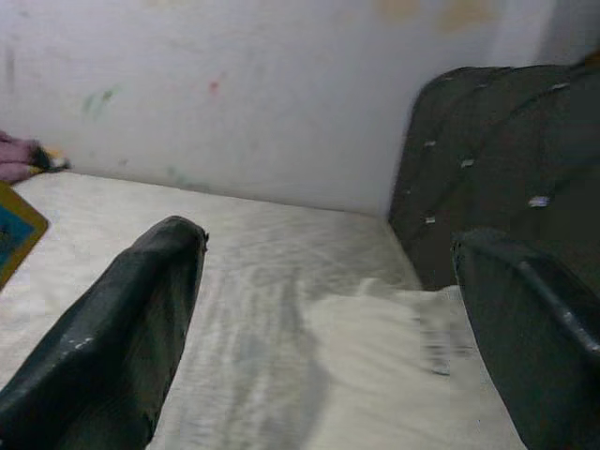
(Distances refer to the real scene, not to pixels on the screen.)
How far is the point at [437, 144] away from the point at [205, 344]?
77.6 cm
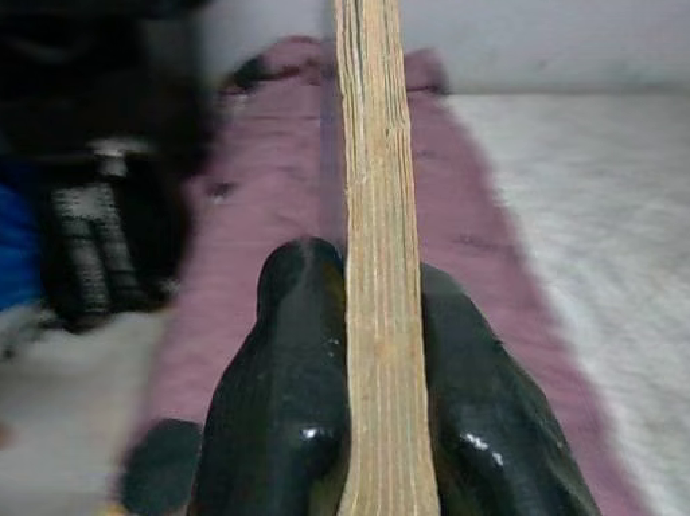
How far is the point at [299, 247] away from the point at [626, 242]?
79.2 cm
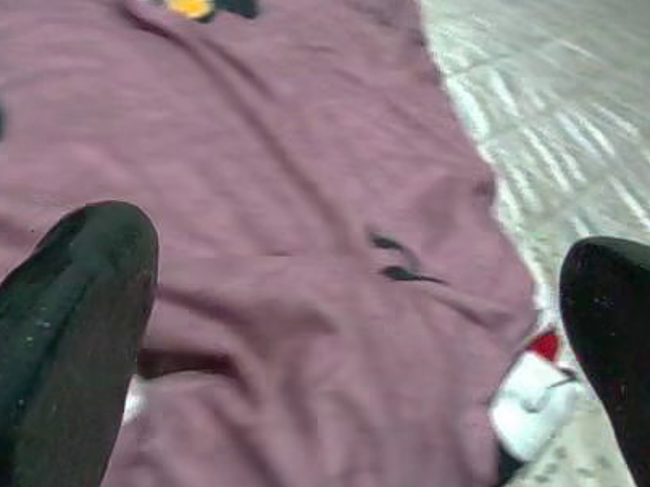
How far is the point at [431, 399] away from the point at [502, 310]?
10.4 cm
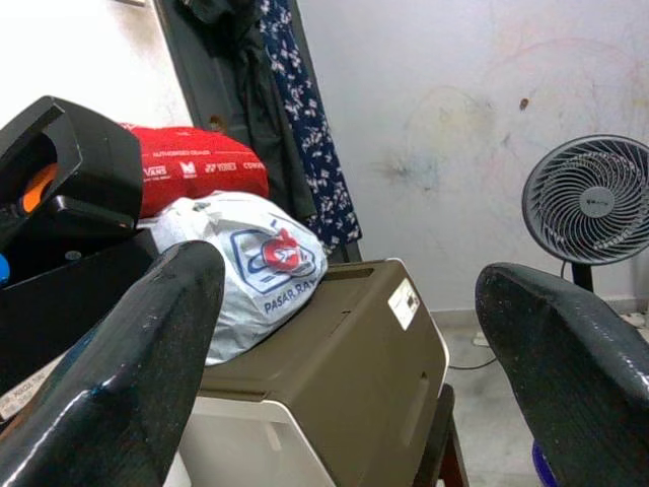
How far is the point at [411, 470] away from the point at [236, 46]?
111.2 cm
